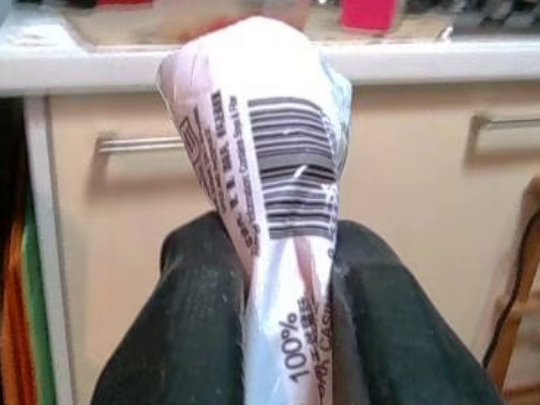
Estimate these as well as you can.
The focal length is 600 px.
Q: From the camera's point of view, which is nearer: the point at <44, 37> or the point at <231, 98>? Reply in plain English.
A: Pretty sure it's the point at <231, 98>.
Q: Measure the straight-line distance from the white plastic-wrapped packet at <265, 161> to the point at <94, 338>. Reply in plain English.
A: Estimated: 62.8cm.
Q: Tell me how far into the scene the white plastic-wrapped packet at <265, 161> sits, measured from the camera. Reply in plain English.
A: 8.4cm or so.
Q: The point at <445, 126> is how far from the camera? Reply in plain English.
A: 70.6cm.
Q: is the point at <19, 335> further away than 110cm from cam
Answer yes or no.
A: No.
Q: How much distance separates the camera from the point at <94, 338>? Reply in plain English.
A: Depth: 65.8cm.
